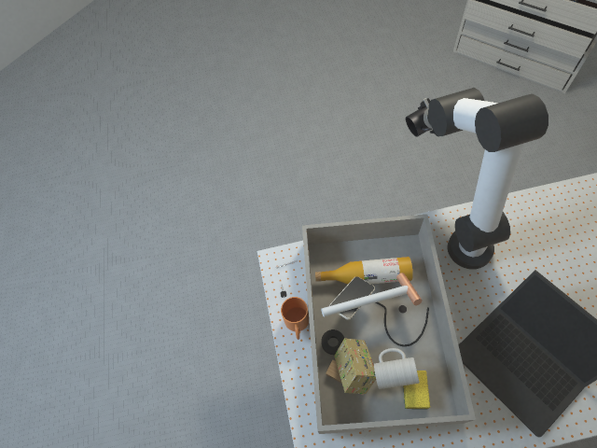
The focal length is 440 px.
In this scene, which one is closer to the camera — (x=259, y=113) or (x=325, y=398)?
(x=325, y=398)

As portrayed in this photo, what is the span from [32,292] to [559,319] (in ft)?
7.532

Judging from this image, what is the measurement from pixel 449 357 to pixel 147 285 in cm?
150.7

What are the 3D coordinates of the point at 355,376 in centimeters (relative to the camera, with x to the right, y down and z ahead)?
(15.1, 40.3, 116.2)

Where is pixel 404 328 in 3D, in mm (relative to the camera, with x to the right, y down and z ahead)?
(324, 318, 1348)

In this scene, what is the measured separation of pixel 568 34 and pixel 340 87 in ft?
4.003

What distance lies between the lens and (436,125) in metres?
1.261

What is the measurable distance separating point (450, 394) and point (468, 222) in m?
0.493

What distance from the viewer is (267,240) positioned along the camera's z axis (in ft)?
7.412

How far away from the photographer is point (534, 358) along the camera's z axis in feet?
4.159

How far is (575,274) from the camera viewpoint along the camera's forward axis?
1.390m

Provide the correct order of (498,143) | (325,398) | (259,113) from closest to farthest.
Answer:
(498,143) < (325,398) < (259,113)

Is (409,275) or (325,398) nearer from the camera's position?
(325,398)

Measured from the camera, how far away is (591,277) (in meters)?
1.381

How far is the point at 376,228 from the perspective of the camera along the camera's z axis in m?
1.434

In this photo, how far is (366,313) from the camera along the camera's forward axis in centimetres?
138.0

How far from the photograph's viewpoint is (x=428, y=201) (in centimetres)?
229.6

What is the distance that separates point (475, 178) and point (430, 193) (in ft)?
0.849

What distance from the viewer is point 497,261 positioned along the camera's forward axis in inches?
56.30

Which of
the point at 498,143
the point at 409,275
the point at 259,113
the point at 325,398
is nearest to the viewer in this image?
the point at 498,143

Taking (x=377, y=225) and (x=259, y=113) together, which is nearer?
(x=377, y=225)

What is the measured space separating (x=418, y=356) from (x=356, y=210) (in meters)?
1.100

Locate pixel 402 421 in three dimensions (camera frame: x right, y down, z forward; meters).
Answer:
(0.265, 0.502, 1.120)
